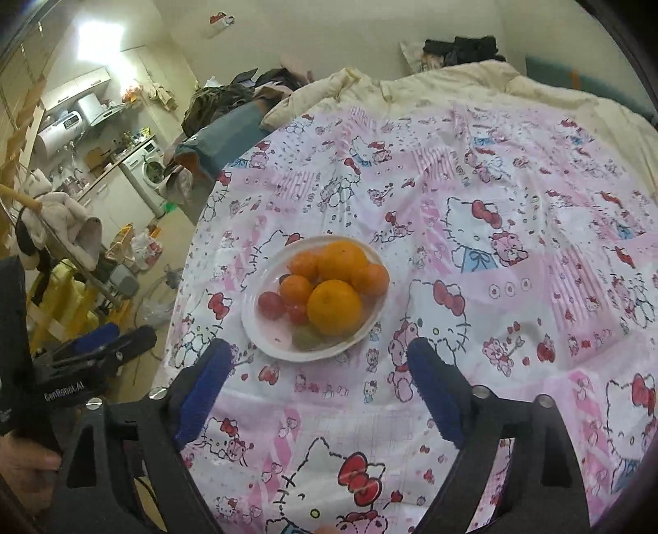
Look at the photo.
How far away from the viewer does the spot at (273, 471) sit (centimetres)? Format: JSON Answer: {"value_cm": 19.7}
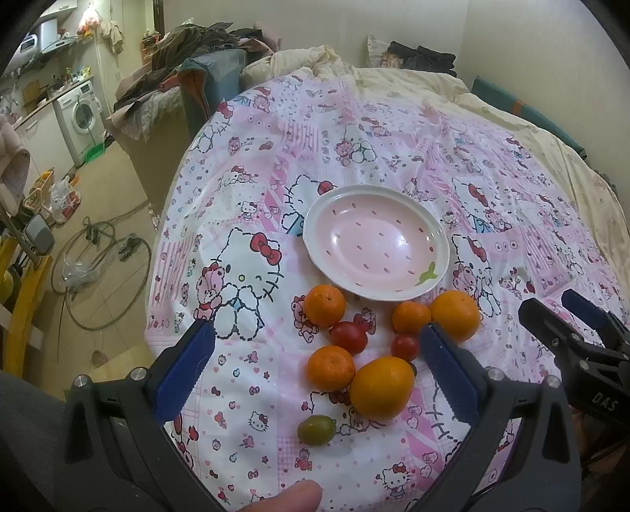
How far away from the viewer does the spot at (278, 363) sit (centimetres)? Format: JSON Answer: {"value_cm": 20.9}
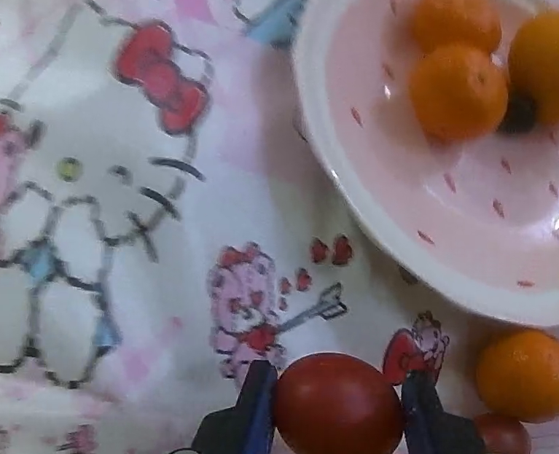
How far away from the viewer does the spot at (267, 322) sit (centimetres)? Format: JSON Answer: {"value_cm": 15.3}
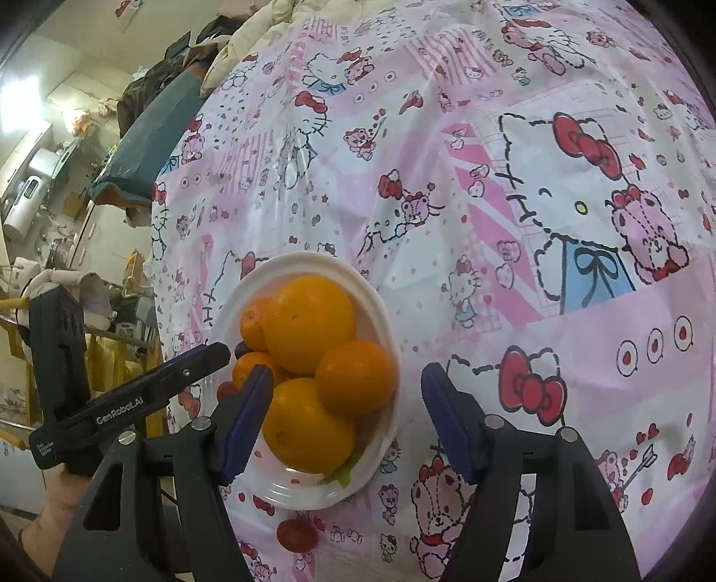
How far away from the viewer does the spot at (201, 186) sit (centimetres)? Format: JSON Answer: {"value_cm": 36.5}
